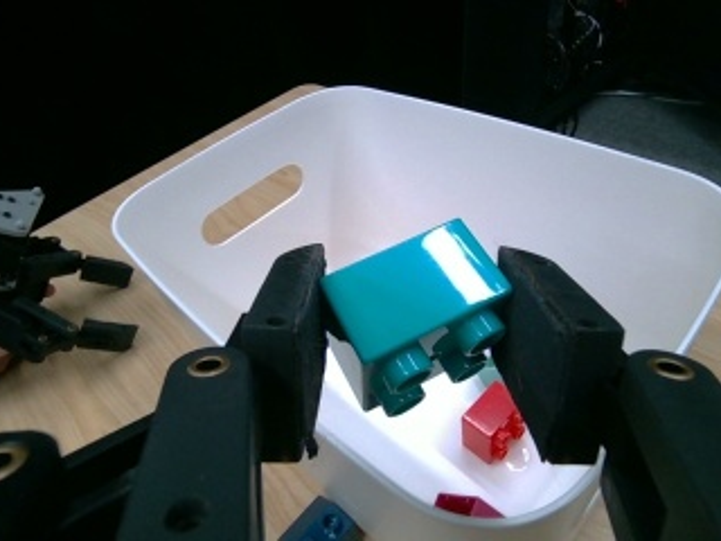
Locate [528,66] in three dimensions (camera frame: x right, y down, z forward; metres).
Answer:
(0.493, -0.598, 1.420)

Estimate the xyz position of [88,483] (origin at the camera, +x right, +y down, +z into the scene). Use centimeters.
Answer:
(-3.6, 2.8, 6.4)

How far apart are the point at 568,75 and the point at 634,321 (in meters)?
1.63

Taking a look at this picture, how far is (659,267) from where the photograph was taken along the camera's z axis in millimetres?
231

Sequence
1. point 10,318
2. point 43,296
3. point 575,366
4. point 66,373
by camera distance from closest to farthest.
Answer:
1. point 575,366
2. point 10,318
3. point 66,373
4. point 43,296

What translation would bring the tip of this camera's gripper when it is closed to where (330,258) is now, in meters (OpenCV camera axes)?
(-0.035, -0.019, 0.286)

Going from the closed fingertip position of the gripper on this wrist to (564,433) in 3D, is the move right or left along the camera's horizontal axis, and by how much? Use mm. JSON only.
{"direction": "right", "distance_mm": 22}

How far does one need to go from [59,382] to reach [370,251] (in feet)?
0.87

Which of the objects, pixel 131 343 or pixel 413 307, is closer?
pixel 413 307

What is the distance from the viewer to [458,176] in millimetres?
303

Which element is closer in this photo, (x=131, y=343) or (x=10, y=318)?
(x=10, y=318)

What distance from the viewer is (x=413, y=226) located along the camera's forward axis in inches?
14.22

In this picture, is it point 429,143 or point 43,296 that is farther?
point 43,296

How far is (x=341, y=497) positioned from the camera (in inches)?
8.84

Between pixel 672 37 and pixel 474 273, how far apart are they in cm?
185.9

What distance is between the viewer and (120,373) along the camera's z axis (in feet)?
1.24

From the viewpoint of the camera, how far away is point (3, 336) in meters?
0.34

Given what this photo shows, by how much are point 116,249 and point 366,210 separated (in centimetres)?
28.4

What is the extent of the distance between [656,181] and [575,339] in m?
0.18

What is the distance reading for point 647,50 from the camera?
162.8cm

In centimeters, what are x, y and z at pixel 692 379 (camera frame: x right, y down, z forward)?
(4.6, 1.5, 6.6)

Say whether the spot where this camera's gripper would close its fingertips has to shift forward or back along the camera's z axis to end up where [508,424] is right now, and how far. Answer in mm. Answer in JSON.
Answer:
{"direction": "forward", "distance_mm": 150}

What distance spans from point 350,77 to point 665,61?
1104 mm

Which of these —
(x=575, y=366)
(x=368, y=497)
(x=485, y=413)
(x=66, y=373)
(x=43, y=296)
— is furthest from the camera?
(x=43, y=296)

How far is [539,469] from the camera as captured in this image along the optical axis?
0.27m

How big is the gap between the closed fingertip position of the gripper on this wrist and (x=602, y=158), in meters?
0.17

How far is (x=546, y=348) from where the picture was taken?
0.263 ft
